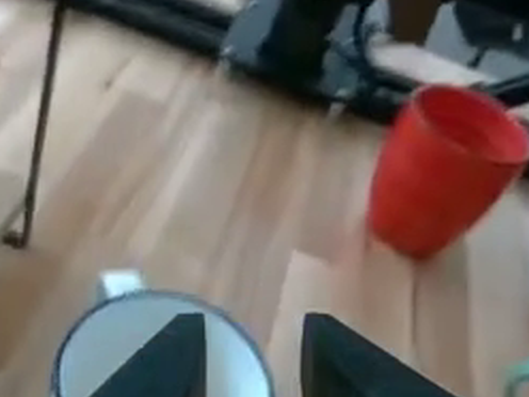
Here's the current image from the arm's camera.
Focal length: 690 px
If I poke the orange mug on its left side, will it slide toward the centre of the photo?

no

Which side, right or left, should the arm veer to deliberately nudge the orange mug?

right

